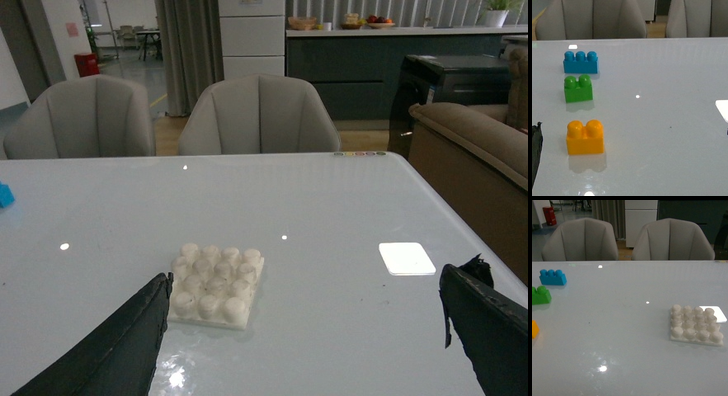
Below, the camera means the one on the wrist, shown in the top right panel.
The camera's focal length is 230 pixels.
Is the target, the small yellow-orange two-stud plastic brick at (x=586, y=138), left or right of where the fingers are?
For the small yellow-orange two-stud plastic brick at (x=586, y=138), it's left.
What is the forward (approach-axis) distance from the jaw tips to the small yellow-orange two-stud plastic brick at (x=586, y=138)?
Something like 0.199 m.
